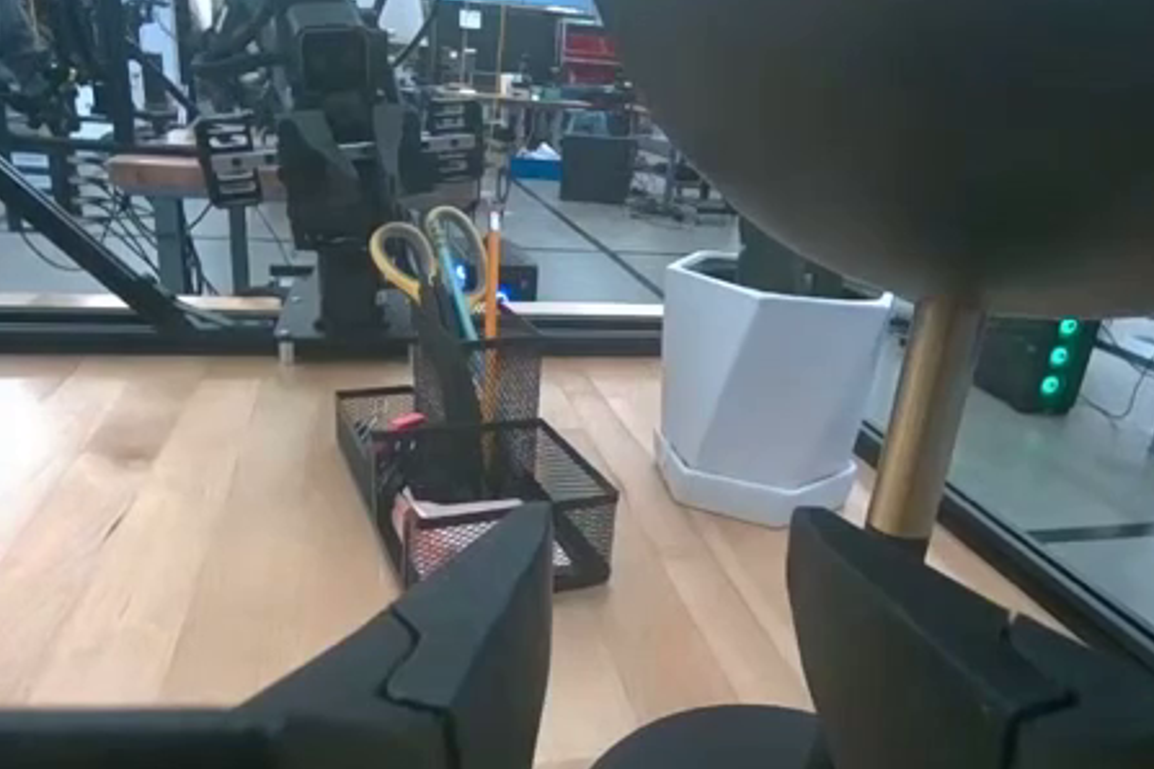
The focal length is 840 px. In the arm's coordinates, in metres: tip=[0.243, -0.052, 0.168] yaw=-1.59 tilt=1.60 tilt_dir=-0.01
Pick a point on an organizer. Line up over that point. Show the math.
Organizer: at (465, 465)
Going straight down, the gripper lands: below the image
Offset right in the image ≈ -0.075 m
Offset up in the image ≈ 0.353 m
Image right, in the arm's axes = (cos(yaw), sin(yaw)) = (cos(-1.59), sin(-1.59)) = (-0.019, -1.000)
Image up, in the arm's axes = (-sin(yaw), cos(yaw)) = (1.000, -0.019)
Move = offset right × image right + offset up × image up = -0.075 × (-0.019, -1.000) + 0.353 × (1.000, -0.019) = (0.354, 0.068) m
New position = tip + move = (0.243, -0.052) + (0.354, 0.068) = (0.597, 0.016) m
Length of the move = √(0.354² + 0.068²) = 0.360 m
Lined up before moving (within 0.02 m)? 0.360 ≥ 0.02, so no
